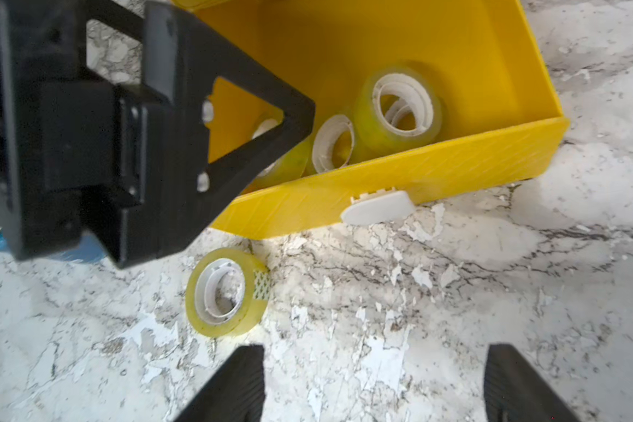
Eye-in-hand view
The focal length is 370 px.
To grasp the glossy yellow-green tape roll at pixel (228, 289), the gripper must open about 5.1 cm.
